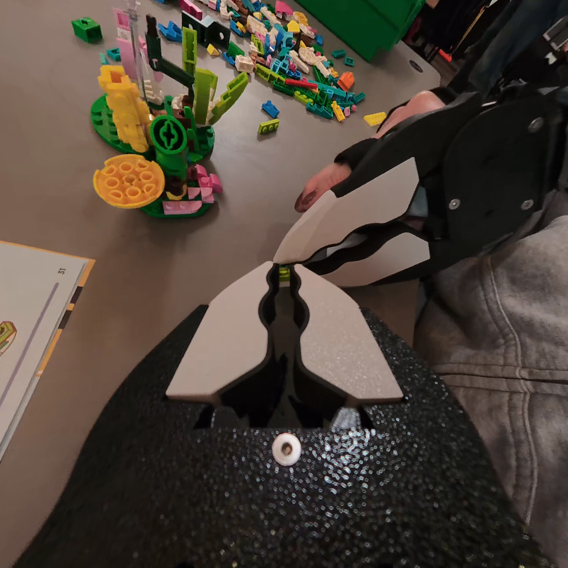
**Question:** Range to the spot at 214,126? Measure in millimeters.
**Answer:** ~202 millimeters

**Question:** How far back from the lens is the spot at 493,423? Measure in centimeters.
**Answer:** ~14.3 centimeters

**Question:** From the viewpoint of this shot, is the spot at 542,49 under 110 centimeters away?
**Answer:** no

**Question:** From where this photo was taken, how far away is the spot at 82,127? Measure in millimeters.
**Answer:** ~156 millimeters

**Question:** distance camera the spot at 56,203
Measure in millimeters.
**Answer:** ~132 millimeters

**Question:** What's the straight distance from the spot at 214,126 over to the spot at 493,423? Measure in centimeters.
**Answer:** ~29.1 centimeters

